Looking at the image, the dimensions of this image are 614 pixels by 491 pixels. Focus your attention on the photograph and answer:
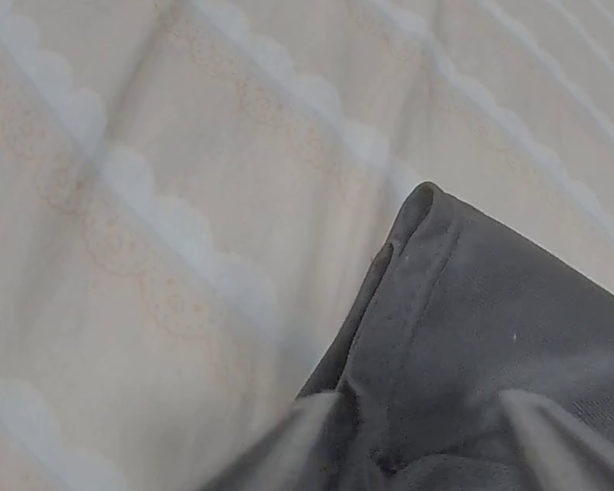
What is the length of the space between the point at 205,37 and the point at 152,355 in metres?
0.128

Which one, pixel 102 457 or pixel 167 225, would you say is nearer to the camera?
pixel 102 457

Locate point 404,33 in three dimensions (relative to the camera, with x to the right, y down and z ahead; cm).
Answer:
(4.7, -11.3, 19.2)

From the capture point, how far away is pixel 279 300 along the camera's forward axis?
140mm

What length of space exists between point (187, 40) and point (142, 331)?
0.117 meters

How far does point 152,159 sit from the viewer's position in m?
0.145

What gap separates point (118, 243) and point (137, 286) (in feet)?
0.051

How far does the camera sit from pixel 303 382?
0.437 ft

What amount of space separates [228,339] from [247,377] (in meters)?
0.013

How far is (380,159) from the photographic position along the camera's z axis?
0.542 feet

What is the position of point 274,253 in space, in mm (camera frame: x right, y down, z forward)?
(-12, 3, 145)

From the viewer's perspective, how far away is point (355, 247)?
0.497ft

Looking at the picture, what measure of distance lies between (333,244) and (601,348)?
12.1 centimetres

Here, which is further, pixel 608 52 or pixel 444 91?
pixel 608 52

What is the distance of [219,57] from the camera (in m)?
0.163

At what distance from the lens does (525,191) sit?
0.178 meters

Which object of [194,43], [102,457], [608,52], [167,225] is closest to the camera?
[102,457]

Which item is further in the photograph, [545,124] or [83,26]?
[545,124]

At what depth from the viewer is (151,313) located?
131mm

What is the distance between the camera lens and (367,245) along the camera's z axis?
0.152m

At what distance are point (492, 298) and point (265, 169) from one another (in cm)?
9.7

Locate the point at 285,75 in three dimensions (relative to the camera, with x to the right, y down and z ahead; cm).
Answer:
(-1.1, -7.3, 16.8)

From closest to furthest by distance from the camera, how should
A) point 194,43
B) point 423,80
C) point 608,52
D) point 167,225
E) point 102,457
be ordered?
1. point 102,457
2. point 167,225
3. point 194,43
4. point 423,80
5. point 608,52
